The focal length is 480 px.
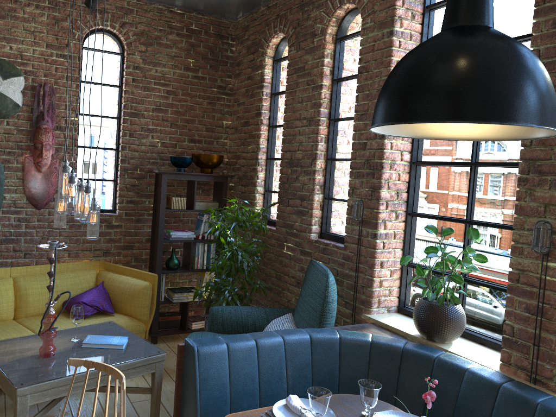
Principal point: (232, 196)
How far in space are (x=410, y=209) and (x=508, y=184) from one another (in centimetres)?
69

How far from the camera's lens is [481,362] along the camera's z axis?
2.42 meters

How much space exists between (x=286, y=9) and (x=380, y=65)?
1407mm

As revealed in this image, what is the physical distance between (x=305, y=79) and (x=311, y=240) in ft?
4.33

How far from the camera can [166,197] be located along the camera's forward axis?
4.72m

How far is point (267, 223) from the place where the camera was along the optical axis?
14.9 feet

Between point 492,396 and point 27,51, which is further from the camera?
point 27,51

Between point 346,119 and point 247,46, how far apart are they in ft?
5.49

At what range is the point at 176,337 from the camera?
483 centimetres

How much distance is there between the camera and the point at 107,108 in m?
4.70

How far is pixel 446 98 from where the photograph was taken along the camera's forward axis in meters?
1.25

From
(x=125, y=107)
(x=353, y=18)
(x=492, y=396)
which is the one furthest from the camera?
(x=125, y=107)

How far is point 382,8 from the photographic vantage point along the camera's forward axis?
10.3 ft

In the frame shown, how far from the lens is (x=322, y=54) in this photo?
3718 millimetres

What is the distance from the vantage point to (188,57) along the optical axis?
490 cm

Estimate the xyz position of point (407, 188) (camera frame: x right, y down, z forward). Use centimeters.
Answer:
(118, -5, 322)

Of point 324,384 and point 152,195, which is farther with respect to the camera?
point 152,195

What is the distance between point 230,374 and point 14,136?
3012mm

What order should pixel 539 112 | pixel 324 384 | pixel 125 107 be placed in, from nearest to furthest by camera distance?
1. pixel 539 112
2. pixel 324 384
3. pixel 125 107

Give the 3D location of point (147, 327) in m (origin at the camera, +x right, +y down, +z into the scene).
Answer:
(-0.74, 1.15, 4.19)

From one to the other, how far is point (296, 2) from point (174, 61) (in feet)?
4.59

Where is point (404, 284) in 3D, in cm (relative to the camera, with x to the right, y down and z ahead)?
(117, 60, 325)
